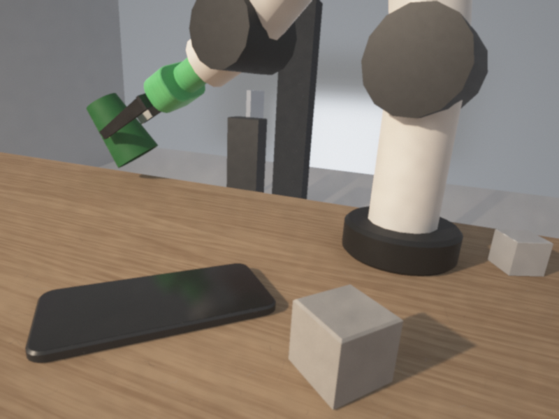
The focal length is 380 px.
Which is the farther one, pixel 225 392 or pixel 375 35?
pixel 375 35

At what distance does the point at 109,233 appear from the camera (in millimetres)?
409

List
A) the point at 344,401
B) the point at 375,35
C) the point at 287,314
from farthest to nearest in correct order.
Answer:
the point at 375,35 → the point at 287,314 → the point at 344,401

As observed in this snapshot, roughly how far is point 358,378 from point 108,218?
36.5 cm

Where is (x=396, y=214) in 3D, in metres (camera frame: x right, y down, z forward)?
(0.113, 0.005, 0.361)

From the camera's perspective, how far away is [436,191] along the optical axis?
35.3cm

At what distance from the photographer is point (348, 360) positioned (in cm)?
19.1

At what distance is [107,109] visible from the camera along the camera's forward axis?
59.0 cm

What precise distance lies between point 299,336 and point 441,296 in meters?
0.162

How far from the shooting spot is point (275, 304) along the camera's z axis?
283mm

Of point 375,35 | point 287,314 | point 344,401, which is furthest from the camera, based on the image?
point 375,35

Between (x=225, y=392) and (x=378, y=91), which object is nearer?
(x=225, y=392)

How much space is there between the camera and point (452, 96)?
29.9 cm

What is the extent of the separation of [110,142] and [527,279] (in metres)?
0.589

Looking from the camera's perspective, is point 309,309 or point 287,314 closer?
point 309,309

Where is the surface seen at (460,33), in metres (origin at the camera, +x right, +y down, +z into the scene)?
(0.138, -0.134, 0.286)

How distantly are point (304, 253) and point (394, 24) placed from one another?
0.736 ft

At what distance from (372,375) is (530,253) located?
0.246 meters

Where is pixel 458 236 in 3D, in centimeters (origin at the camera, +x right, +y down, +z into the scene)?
(17.3, 2.6, 36.3)

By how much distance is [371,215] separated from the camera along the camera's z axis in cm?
38.9

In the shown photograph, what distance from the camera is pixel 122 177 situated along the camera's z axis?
649mm

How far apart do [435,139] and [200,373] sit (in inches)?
10.62

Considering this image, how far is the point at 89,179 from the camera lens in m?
0.623
